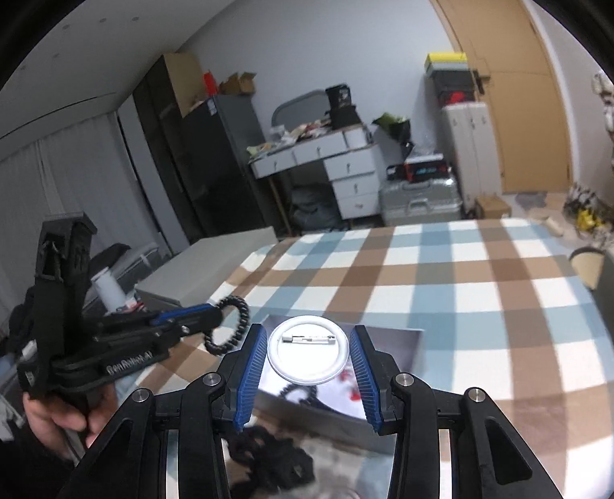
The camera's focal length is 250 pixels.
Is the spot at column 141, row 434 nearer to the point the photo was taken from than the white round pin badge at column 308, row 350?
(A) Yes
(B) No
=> (A)
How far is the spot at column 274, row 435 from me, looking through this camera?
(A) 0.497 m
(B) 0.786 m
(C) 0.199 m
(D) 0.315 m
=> (C)
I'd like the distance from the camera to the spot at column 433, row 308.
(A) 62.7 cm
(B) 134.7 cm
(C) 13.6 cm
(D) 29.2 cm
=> (D)
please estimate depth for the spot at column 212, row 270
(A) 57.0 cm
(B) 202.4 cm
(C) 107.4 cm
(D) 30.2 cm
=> (A)
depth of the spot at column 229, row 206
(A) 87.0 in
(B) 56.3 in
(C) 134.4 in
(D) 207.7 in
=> (A)
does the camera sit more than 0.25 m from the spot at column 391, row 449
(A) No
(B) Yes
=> (A)
